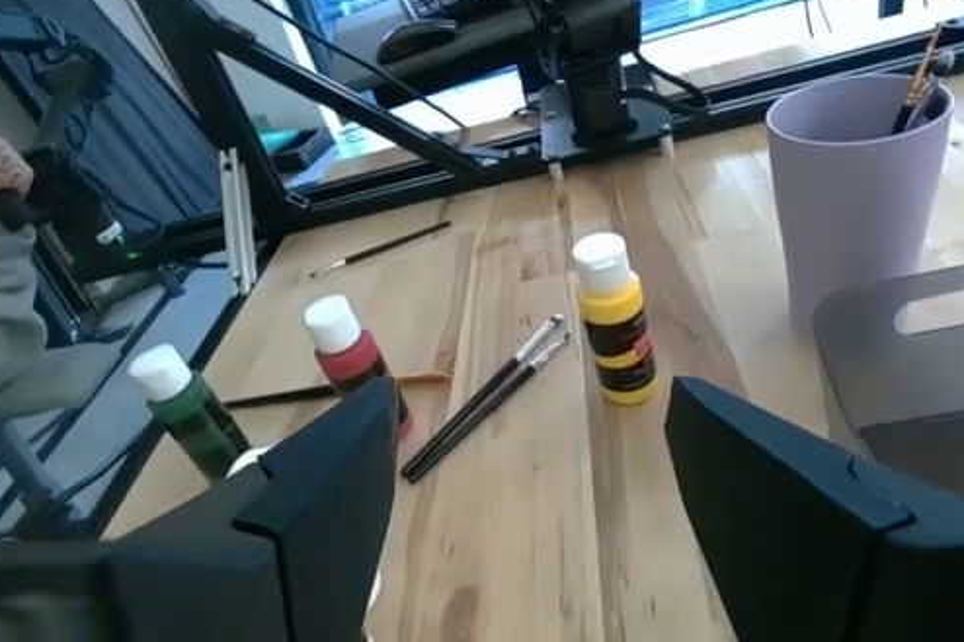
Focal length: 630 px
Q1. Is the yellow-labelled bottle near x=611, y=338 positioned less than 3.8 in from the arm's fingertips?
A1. No.

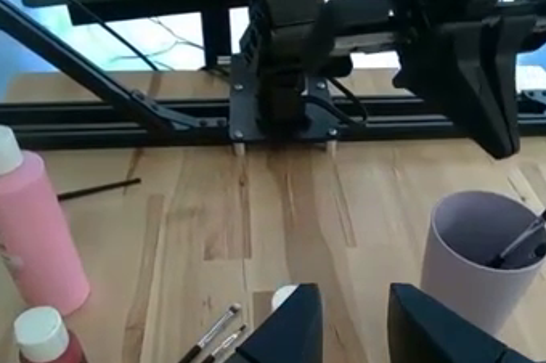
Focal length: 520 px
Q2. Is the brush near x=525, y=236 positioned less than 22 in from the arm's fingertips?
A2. Yes.

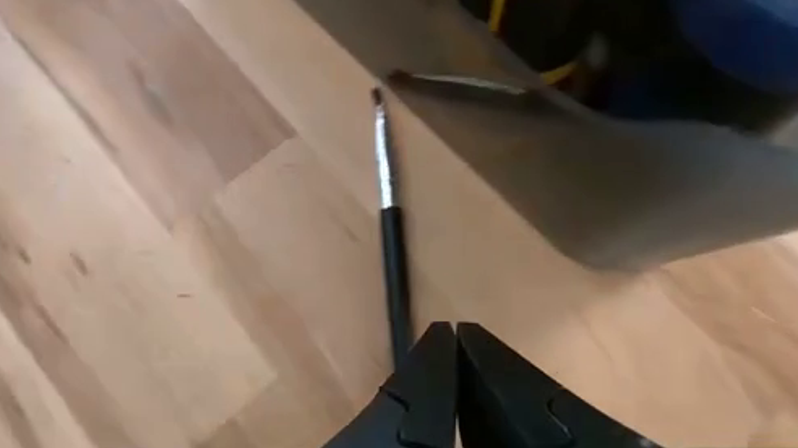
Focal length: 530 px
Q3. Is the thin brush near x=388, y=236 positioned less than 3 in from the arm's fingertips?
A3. Yes.

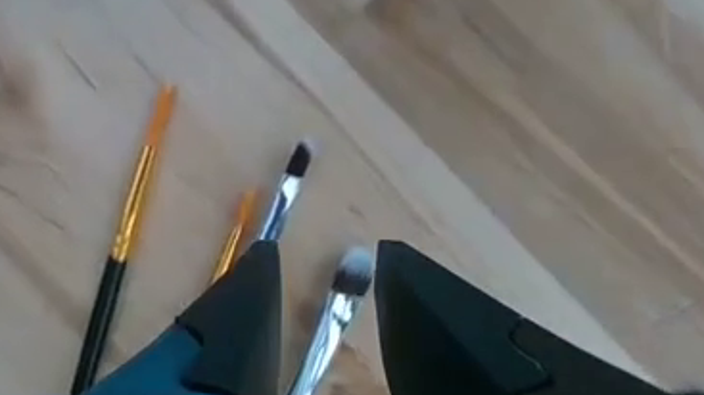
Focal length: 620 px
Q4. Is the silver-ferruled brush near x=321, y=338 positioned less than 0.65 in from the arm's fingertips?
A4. No.

